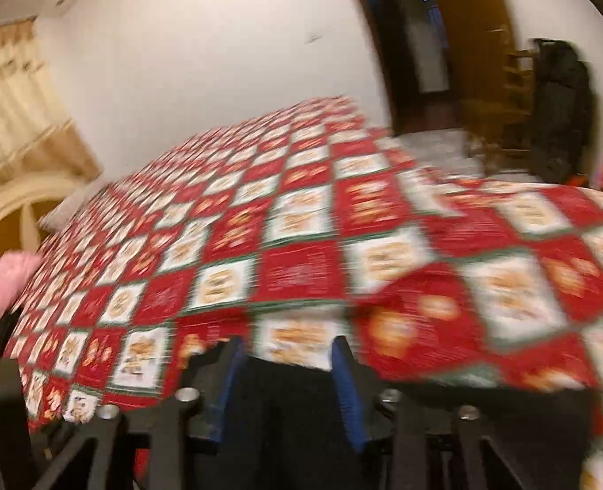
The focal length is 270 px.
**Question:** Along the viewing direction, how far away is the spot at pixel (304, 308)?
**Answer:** 23.1 centimeters.

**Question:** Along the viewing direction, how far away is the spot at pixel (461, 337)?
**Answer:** 15.6 centimeters.

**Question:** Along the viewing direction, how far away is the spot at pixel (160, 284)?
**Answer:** 35.2 centimeters.

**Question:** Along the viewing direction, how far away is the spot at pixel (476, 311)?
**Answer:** 16.5 centimeters.

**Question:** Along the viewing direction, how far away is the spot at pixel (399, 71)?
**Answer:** 295.6 centimeters.

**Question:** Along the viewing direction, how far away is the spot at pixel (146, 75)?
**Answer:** 168.8 centimeters.

